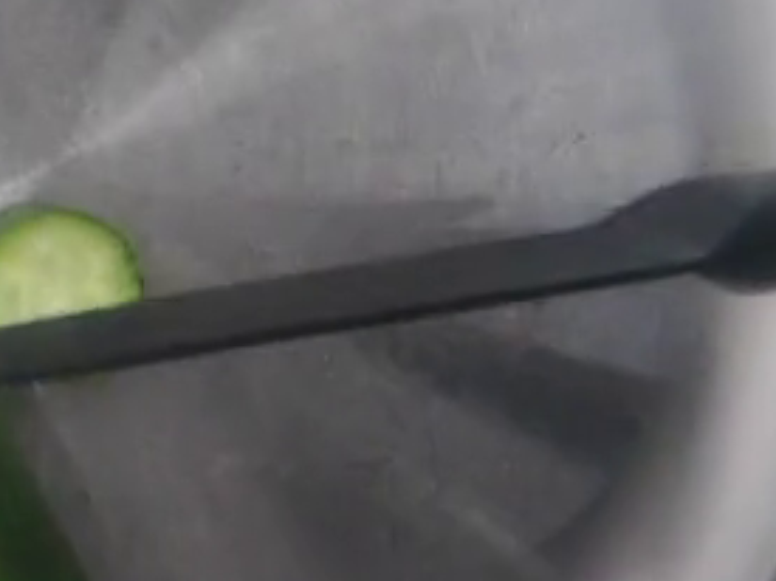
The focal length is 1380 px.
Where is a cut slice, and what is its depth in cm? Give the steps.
Pixel: (43, 266)
Endpoints: (33, 208), (51, 317)
Span in pixels = √((51 - 33)² + (317 - 208)²) = 110 px
Physical span ≈ 1.7 cm
Depth = focal length × physical span / span in pixels = 1380 × 1.7 / 110 = 21.3 cm
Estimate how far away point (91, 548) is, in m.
0.214
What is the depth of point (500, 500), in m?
0.225
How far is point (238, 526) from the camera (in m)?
0.219
